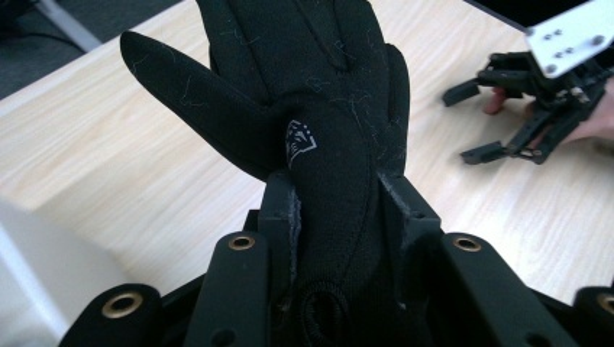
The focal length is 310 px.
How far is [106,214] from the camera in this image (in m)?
0.295

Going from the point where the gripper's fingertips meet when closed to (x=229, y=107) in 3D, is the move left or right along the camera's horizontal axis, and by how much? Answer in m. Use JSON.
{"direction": "left", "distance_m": 0.038}

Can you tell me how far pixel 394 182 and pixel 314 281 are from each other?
0.037 meters

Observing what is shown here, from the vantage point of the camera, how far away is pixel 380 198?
0.299 ft

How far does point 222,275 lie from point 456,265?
0.156 feet

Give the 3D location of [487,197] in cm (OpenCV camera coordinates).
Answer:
(19.4, 2.6, 33.2)

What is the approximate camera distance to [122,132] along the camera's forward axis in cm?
33.6

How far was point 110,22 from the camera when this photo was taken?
1.233 m

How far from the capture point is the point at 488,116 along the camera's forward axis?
384 millimetres

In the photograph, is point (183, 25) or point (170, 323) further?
point (183, 25)

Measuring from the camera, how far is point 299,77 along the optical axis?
0.114m

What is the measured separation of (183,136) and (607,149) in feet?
1.628

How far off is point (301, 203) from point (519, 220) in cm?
32.4

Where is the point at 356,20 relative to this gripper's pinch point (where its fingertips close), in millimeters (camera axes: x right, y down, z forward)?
(11, -70, 16)

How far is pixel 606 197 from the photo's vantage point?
343 millimetres

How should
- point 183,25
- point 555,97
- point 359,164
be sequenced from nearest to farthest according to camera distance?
point 359,164, point 555,97, point 183,25

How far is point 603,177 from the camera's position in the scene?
355 millimetres

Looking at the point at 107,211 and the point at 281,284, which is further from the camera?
the point at 107,211

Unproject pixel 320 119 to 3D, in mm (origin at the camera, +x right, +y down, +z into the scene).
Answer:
(5, -17, 100)

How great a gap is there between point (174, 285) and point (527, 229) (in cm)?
34.8

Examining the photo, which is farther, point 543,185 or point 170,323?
point 543,185

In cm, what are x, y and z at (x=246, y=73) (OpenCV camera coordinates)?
(-2.3, -3.9, 12.2)

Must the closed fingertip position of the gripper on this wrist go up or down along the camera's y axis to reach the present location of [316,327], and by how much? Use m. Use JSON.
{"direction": "down", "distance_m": 0.032}

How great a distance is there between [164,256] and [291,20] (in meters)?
0.240

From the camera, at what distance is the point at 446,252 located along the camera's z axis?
0.069 metres

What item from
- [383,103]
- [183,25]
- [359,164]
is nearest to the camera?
[359,164]

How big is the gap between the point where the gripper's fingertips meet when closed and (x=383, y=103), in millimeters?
39
